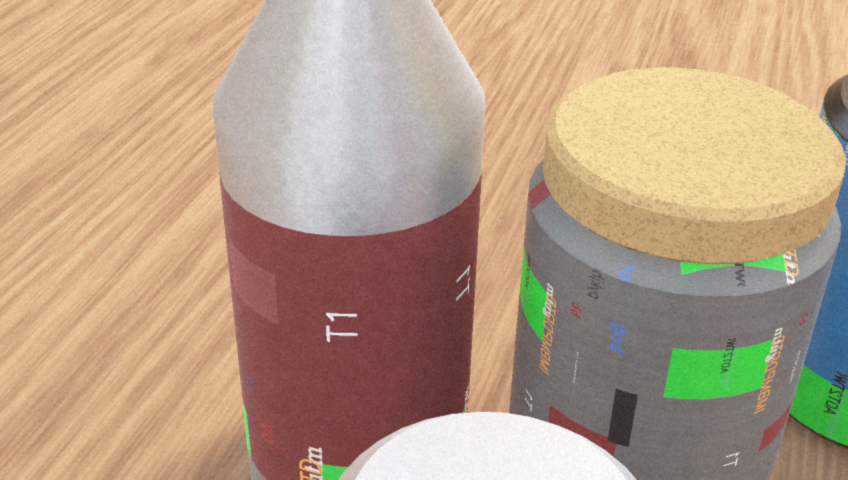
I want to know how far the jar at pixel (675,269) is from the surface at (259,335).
Approximately 111 millimetres
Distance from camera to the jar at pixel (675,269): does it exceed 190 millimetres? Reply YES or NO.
YES
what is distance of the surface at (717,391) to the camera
Approximately 264 millimetres
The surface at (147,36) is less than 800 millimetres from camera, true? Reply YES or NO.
YES
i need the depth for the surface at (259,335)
Approximately 295 millimetres
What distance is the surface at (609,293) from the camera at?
Approximately 254 millimetres
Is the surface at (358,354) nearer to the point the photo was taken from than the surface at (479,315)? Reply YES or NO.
YES
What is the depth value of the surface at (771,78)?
Approximately 578 millimetres
